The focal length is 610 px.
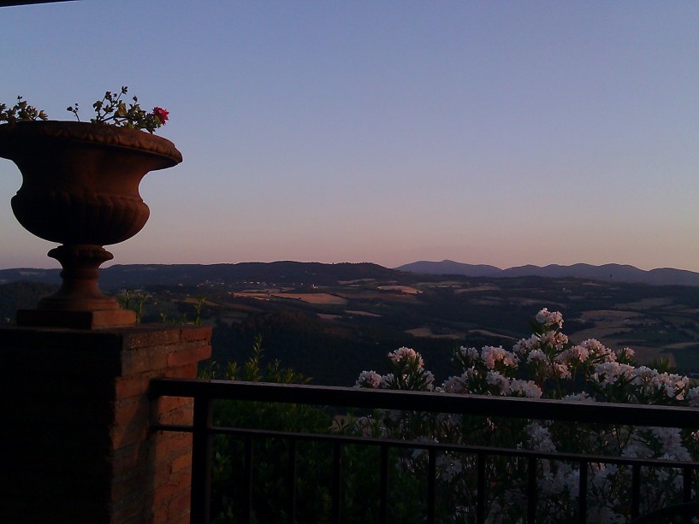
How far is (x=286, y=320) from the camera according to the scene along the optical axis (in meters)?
6.29

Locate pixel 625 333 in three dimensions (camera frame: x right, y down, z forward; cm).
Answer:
(228, 59, 515)

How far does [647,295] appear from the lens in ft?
23.2

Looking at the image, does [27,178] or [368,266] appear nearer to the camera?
[27,178]

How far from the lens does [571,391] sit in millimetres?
4425

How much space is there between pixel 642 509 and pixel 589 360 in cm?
97

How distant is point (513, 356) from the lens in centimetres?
432

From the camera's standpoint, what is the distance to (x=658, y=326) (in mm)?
5623

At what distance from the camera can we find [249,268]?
408 inches

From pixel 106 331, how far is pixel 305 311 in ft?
20.5

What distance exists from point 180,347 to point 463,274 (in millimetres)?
8900

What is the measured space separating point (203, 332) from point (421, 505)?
1.80 meters

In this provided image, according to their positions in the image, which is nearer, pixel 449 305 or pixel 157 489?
pixel 157 489

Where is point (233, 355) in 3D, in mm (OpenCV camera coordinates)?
(-813, 652, 4210)

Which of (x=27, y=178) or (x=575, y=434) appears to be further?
(x=575, y=434)

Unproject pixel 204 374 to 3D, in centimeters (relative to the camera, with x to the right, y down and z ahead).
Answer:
(-87, 68, 363)

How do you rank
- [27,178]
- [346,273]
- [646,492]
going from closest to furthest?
1. [27,178]
2. [646,492]
3. [346,273]

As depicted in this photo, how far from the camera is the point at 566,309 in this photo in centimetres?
537

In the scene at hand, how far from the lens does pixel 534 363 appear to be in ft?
14.3

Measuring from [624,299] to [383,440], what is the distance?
228 inches

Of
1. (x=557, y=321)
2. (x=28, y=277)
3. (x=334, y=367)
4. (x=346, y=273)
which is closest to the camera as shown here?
(x=557, y=321)

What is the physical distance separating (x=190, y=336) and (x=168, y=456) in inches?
17.8

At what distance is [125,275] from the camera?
7.54 metres
